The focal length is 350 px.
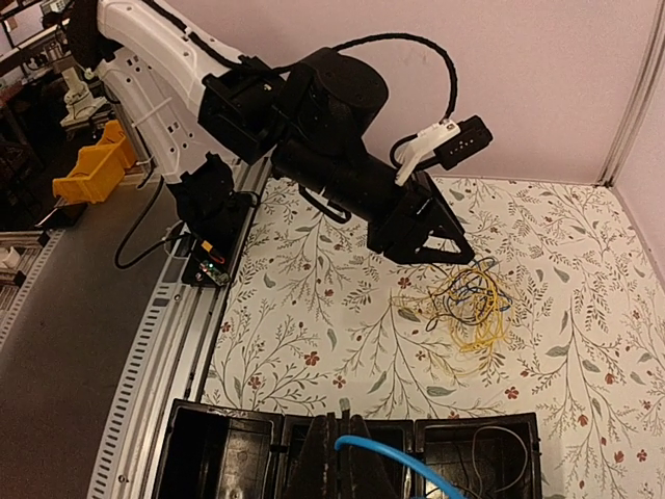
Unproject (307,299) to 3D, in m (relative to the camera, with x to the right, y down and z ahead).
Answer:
(-0.037, 0.071, 0.478)

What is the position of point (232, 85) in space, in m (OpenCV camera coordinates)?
(-0.090, -0.143, 0.283)

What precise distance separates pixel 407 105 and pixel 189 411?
57.3cm

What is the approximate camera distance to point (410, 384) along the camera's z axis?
389 mm

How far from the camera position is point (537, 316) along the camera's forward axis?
0.422 meters

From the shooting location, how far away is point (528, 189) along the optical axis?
58.1 centimetres

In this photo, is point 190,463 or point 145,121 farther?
point 145,121

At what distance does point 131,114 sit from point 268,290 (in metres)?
0.305

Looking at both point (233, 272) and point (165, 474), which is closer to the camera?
point (165, 474)

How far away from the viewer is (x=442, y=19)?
0.459 m

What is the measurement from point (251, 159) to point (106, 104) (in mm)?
1154

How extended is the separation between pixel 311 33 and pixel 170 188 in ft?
1.088

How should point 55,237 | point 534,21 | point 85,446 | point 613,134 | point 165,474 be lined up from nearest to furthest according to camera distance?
point 165,474 < point 85,446 < point 534,21 < point 613,134 < point 55,237

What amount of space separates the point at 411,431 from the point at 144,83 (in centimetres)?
47.8

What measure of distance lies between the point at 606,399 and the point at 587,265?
219mm

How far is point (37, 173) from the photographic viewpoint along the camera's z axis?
2.510 m

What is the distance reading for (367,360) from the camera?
1.359 feet

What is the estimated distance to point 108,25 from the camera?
0.268 meters

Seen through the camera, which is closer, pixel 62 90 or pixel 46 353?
pixel 46 353

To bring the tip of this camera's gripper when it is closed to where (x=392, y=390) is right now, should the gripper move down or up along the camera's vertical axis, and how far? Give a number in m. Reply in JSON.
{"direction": "down", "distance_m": 0.114}

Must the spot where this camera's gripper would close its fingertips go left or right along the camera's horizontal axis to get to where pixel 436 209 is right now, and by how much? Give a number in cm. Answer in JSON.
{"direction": "right", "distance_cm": 8.4}

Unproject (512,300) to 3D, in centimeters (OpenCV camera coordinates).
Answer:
(24.6, 7.4, 44.2)

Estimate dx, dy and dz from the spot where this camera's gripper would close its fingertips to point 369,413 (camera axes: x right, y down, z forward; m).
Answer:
(0.039, 0.136, 0.278)

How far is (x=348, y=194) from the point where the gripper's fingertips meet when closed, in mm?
232

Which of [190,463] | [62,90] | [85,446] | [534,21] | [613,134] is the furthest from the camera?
[62,90]

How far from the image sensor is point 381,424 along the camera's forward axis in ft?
0.956

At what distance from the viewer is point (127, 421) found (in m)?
0.371
